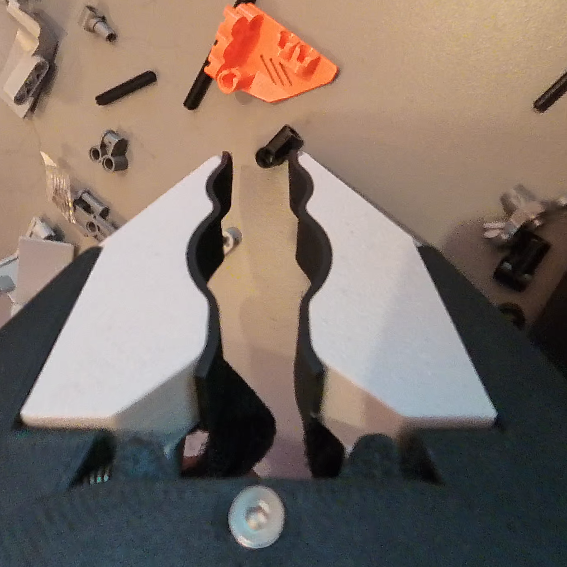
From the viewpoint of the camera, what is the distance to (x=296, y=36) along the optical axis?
131mm

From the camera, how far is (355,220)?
0.102 meters

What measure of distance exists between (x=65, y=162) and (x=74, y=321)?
0.148 m

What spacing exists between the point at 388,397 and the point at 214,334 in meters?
0.029

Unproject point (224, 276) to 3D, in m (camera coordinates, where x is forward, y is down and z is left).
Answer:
(0.178, -0.004, 0.023)

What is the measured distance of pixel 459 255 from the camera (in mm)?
138

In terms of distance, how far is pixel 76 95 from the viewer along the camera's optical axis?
0.180 metres

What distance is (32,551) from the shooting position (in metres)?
0.051

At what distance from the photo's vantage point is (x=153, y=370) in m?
0.072

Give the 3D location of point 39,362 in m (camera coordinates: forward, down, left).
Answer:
(0.072, 0.012, 0.038)

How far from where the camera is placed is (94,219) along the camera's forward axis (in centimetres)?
18.7

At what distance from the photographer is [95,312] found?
0.079 meters

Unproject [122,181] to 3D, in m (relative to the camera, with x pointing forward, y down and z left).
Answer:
(0.184, -0.044, 0.069)

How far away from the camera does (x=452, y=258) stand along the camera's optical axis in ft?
0.458

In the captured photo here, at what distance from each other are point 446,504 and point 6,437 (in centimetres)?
5.6
